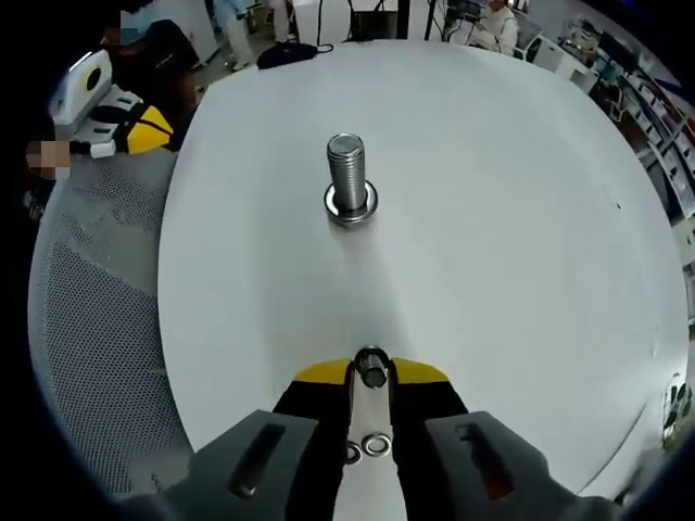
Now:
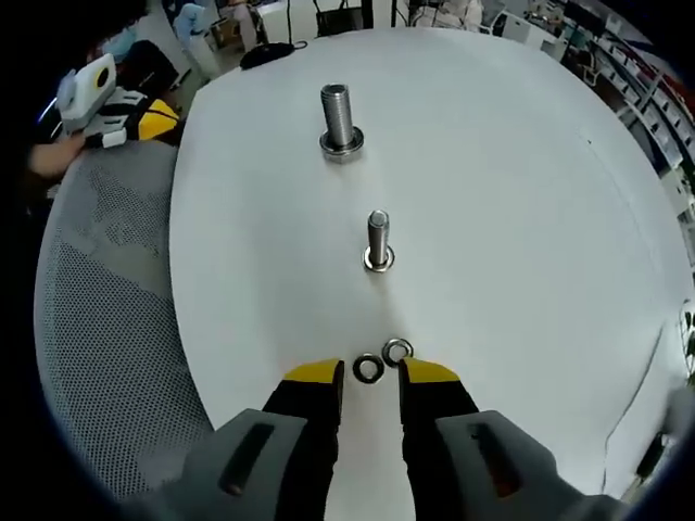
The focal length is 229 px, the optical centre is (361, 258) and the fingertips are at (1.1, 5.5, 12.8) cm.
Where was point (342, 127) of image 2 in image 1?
[353, 192]
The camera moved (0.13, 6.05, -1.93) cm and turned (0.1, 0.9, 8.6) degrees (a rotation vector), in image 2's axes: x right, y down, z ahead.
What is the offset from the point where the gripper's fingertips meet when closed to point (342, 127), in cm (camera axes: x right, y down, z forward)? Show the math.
Same point in image 1: (353, 192)
Lens distortion: too large to triangulate
Depth ≈ 15.1 cm
Right of the camera ≈ -1.4 cm
Down from the camera ≈ -9.8 cm
From the fingertips = (right, down, depth) - fingertips = (-1.4, -9.8, 15.1) - (1.1, 5.5, 12.8) = (-2.5, -15.3, 2.3) cm
Between the fingers? no
